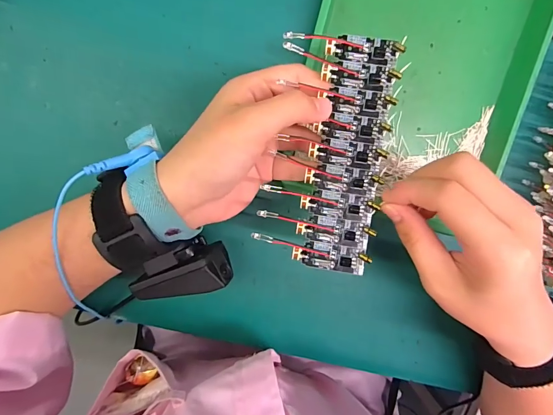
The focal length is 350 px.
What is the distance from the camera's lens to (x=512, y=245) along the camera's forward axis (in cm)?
16.6

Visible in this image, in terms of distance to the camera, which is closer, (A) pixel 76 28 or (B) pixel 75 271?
(B) pixel 75 271

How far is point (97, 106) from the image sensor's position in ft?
0.86

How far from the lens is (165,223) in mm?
206

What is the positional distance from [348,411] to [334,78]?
23.6 centimetres

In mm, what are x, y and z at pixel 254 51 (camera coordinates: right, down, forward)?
(-17, -118, 269)

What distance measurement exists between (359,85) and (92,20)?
19.8 centimetres

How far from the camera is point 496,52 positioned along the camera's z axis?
274mm

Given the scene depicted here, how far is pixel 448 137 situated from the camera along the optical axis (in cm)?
28.2

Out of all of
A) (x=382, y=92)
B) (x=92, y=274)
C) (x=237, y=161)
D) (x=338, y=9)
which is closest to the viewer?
(x=237, y=161)

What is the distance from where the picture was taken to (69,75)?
0.26 m

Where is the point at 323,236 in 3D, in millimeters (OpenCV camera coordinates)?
(29, 17, 214)

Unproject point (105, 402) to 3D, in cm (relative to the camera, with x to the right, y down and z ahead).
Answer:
(-12.2, 14.0, 25.4)

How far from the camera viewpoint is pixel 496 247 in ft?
0.55

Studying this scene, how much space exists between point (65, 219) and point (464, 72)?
0.30 meters

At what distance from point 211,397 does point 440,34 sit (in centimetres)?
30.3

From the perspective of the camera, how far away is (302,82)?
0.21 m

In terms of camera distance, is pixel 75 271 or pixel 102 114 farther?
pixel 102 114

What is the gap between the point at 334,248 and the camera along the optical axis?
0.699ft

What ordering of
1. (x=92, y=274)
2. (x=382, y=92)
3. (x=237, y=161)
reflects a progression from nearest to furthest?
(x=237, y=161) → (x=382, y=92) → (x=92, y=274)

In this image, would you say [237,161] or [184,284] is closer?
[237,161]

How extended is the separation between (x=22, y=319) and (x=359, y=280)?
0.25 meters

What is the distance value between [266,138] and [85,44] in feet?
0.55
